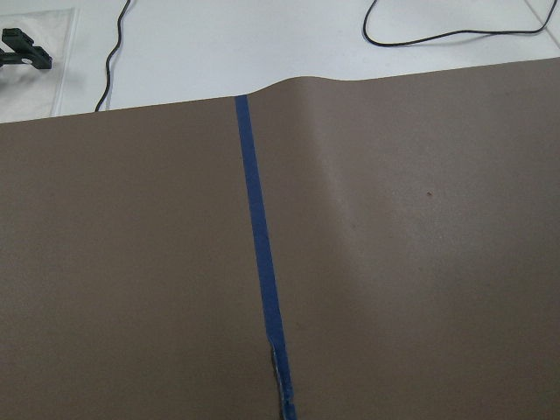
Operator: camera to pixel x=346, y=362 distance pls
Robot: 0.234 m
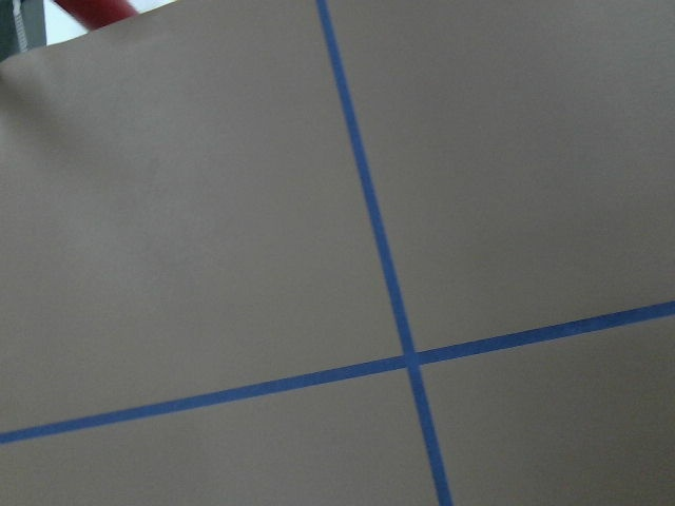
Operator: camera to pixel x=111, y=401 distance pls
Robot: 0.438 m
